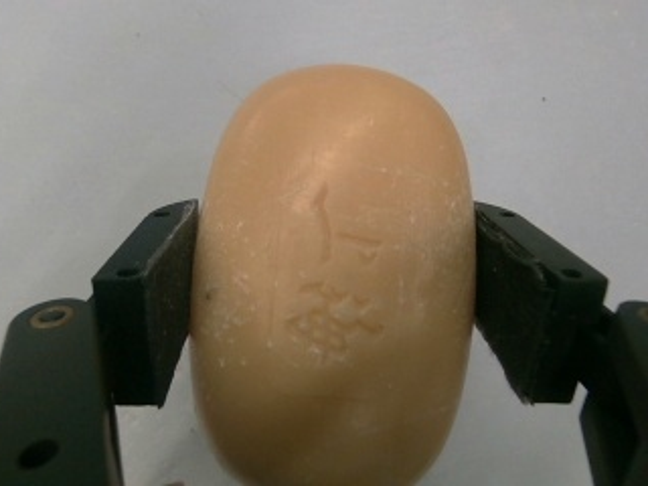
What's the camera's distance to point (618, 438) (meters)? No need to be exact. 0.07m
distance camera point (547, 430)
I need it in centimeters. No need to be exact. 14cm
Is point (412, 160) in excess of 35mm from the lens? yes
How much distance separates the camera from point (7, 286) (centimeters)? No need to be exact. 14cm
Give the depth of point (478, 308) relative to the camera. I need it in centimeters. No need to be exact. 9cm
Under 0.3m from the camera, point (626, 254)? yes
